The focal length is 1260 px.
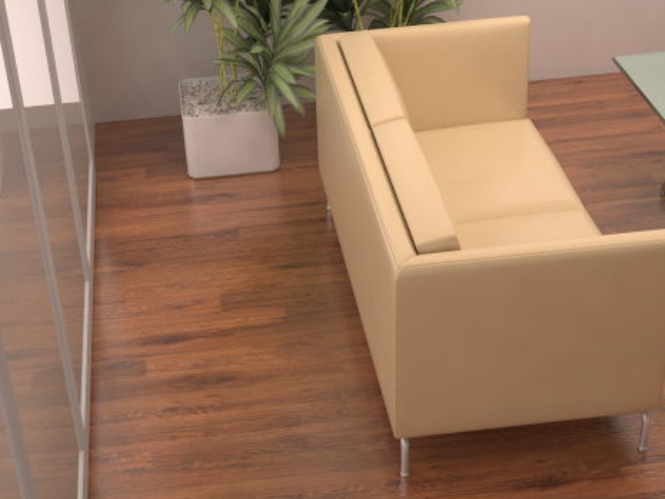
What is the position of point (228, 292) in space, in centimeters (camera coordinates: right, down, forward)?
(-42, 17, 500)

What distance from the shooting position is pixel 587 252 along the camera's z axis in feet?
12.1

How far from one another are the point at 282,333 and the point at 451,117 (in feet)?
3.95

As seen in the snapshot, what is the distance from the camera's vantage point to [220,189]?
5717 mm

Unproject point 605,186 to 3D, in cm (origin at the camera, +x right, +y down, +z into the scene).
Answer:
(119, -27, 562)

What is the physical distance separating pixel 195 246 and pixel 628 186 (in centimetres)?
191

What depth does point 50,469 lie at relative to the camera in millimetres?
3229

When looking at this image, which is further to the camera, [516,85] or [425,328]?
[516,85]

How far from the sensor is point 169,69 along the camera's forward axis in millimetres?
6258

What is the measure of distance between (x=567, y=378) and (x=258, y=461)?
3.39 feet

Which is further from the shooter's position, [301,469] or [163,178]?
[163,178]

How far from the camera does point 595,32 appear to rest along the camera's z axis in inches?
256

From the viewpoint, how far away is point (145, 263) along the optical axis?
17.1 ft

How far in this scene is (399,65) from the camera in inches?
203

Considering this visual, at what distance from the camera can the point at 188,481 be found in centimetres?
405

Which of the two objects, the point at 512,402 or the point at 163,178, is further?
the point at 163,178

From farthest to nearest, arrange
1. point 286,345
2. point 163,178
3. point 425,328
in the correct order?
point 163,178 > point 286,345 > point 425,328

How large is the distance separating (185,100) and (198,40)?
1.61 ft

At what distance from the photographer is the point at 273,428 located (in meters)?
4.27

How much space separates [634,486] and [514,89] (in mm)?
1902

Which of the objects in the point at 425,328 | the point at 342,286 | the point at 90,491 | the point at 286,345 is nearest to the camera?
the point at 425,328

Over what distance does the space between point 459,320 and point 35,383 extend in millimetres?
1290

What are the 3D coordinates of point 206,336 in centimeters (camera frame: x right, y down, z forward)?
(-48, 33, 474)
